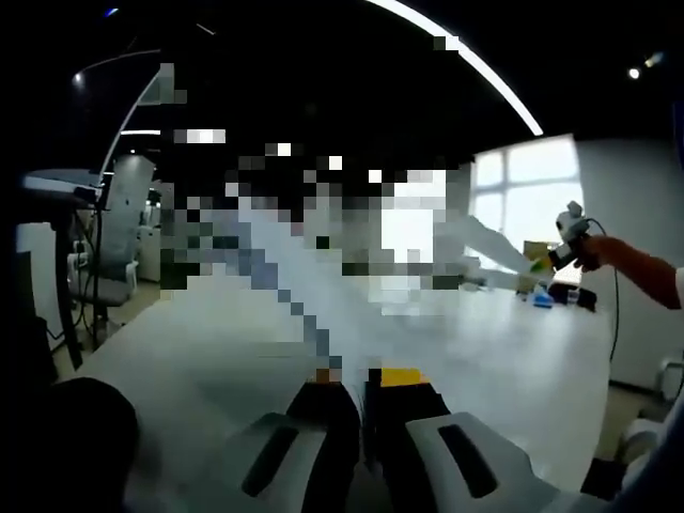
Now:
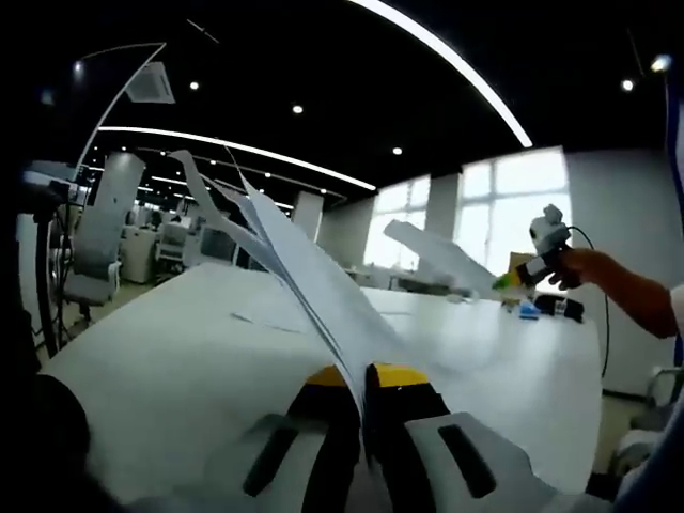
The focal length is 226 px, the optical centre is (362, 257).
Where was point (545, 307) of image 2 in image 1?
[558, 296]
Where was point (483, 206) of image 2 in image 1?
[496, 195]
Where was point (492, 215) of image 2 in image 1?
[505, 203]
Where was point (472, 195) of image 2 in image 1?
[485, 183]
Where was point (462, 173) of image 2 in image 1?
[474, 162]
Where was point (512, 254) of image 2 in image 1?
[525, 243]
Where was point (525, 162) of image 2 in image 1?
[536, 151]
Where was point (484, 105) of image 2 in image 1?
[494, 94]
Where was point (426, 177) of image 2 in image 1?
[442, 168]
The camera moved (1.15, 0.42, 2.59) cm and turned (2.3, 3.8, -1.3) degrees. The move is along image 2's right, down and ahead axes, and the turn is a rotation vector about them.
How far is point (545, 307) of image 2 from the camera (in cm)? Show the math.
Match in image 1: (558, 296)
Lens distortion: too large to triangulate
Depth ≈ 120.2 cm
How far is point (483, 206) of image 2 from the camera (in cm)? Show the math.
Match in image 1: (496, 195)
Lens distortion: too large to triangulate
Depth ≈ 274.5 cm
